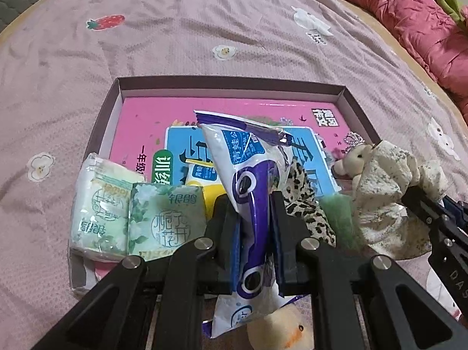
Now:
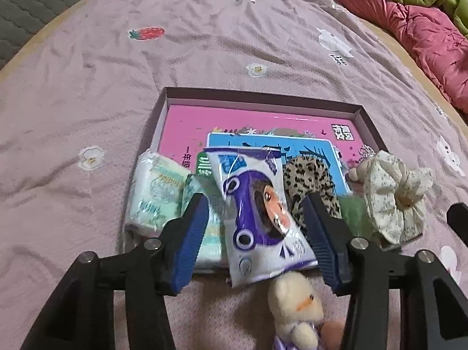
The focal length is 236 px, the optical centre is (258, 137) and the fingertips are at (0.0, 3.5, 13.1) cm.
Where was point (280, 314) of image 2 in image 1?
out of view
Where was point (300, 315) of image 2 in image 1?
out of view
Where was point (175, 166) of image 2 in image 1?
[124, 172]
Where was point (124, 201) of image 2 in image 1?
[71, 217]
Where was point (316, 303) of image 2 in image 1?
[307, 332]
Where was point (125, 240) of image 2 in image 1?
[71, 265]
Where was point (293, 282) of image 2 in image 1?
[281, 315]
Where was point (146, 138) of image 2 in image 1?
[93, 140]
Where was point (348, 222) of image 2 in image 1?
[334, 227]
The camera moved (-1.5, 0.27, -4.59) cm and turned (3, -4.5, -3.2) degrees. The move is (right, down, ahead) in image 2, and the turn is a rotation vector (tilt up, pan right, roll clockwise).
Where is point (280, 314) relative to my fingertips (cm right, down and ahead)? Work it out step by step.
In image 1: out of view, so can't triangulate
Depth ≈ 13.0 cm
Right of the camera ≈ 1.6 cm
Down from the camera ≈ 12.3 cm
Offset = (right, down, depth) − fingertips = (1.6, 12.3, 13.0) − (0.0, 3.5, 13.1) = (1.6, 8.8, -0.1) cm
Is that point where the fingertips would close? no
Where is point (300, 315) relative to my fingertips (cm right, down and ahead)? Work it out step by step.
In image 1: out of view, so can't triangulate
Depth ≈ 12.9 cm
Right of the camera ≈ 3.0 cm
Down from the camera ≈ 12.5 cm
Offset = (right, down, depth) − fingertips = (3.0, 12.5, 12.9) − (0.0, 3.5, 13.1) = (3.0, 9.0, -0.2) cm
Is that point where the fingertips would close? no
